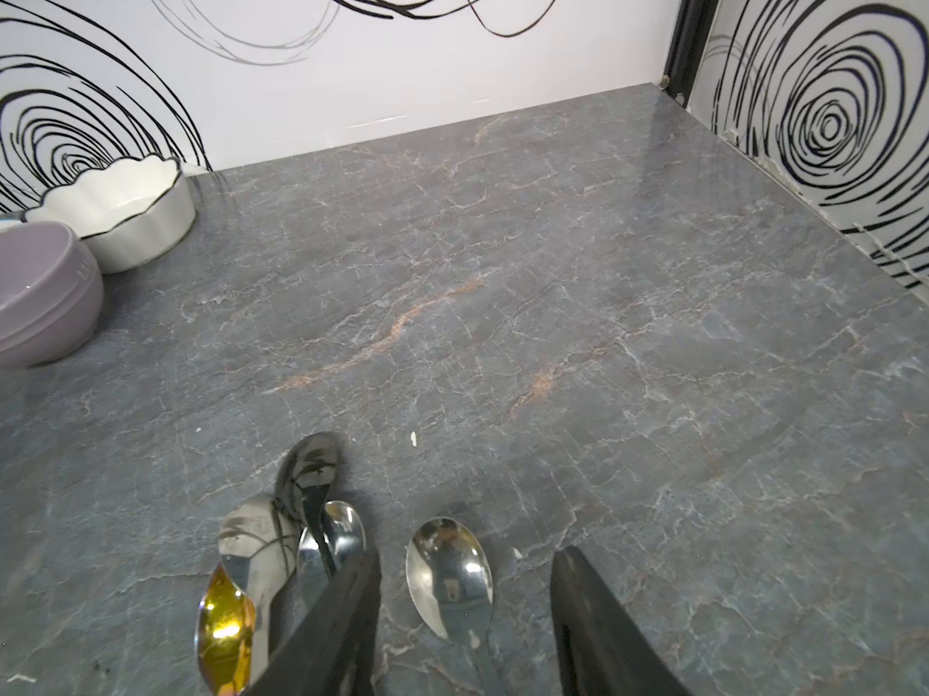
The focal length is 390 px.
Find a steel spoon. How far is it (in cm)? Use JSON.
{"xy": [448, 576], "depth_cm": 17.8}
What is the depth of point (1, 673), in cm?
18.7
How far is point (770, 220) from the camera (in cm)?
31.7
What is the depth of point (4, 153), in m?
0.466
